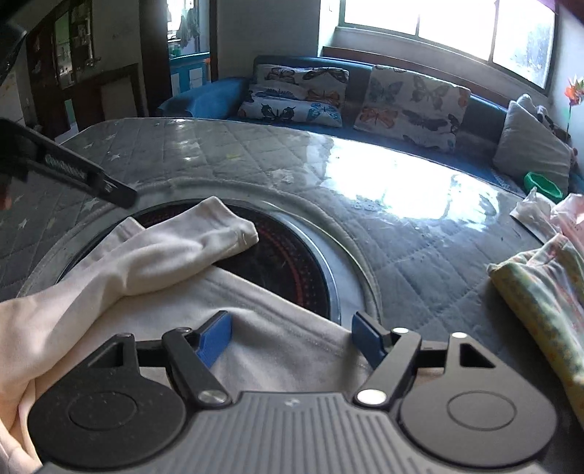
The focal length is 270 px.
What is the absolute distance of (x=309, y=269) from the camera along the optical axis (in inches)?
7.93

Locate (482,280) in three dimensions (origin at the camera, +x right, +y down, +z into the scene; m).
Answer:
(0.166, 0.025, 0.193)

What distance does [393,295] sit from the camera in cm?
18.3

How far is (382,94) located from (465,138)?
0.581m

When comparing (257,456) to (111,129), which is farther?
(111,129)

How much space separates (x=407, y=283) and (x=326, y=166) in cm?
18.5

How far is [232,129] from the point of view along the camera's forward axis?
1.342 ft

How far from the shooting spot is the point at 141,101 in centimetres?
212.4

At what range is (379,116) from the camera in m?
1.366

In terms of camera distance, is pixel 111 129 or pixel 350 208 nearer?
pixel 350 208

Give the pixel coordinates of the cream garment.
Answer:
(277,346)

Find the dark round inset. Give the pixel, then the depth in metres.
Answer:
[288, 263], 0.206 metres

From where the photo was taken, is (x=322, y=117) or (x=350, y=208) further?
(x=322, y=117)

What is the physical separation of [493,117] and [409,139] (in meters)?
0.638

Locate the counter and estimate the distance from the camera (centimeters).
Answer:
[420,252], 21.6 centimeters

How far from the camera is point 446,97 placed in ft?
3.916

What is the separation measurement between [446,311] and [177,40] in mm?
4247

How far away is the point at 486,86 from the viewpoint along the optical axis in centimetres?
152.9

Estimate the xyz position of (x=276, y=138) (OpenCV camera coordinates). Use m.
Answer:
(-0.023, -0.169, 0.378)

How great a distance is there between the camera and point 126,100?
2.144 meters
